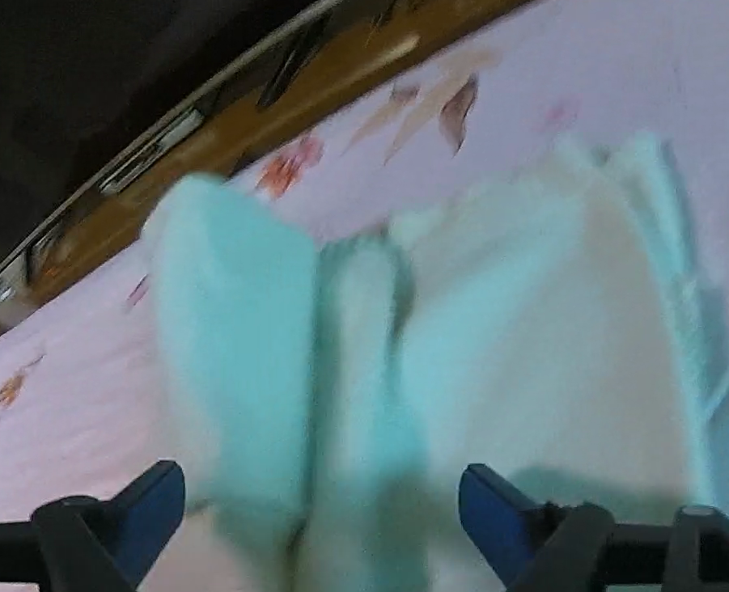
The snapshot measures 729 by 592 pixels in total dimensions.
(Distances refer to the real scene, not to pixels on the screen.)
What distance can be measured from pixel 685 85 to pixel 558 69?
84 mm

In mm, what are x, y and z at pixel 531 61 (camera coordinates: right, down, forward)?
(100, -140, 330)

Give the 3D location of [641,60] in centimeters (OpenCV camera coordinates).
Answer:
(14.3, -12.3, 27.2)

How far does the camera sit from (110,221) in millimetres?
1082

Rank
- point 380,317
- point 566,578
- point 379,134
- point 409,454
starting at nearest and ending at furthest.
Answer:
1. point 566,578
2. point 409,454
3. point 380,317
4. point 379,134

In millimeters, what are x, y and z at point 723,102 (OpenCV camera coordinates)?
(158, -86, 221)

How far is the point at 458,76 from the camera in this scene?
0.37 meters

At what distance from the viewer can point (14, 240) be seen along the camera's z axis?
4.030ft

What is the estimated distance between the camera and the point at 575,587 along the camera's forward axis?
0.07 metres

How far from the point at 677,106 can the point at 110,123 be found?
3.210 ft

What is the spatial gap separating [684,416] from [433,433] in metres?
0.09

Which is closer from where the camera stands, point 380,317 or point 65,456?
point 380,317

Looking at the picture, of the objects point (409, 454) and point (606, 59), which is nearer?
point (409, 454)

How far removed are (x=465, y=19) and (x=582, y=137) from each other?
0.44 m

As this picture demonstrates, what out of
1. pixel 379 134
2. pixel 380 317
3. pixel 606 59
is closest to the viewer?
pixel 380 317

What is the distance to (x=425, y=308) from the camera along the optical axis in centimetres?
24.0

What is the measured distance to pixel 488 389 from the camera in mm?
205

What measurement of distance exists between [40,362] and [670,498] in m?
0.57

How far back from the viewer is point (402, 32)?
28.10 inches

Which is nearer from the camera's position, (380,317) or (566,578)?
(566,578)

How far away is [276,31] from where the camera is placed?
84.1 centimetres

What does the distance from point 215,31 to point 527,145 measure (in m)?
0.72

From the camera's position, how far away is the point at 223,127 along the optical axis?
0.93 meters
